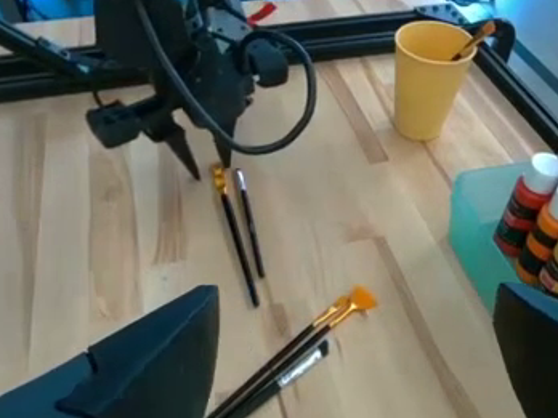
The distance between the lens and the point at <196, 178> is fifty-three centimetres.
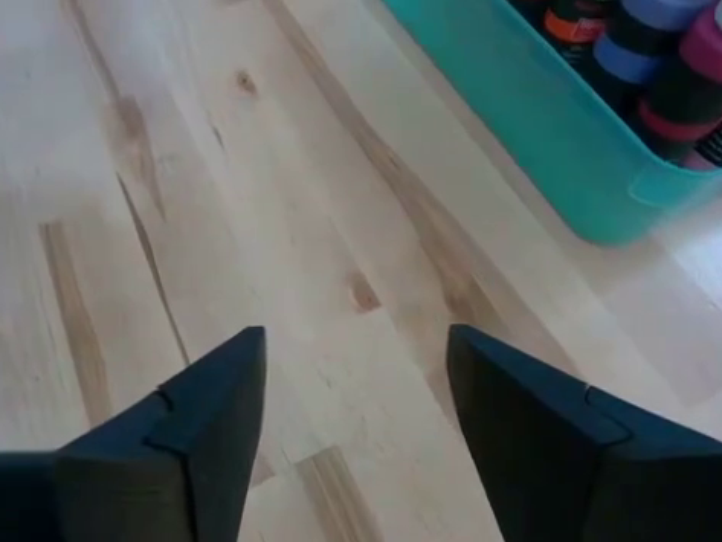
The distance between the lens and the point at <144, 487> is four centimetres.
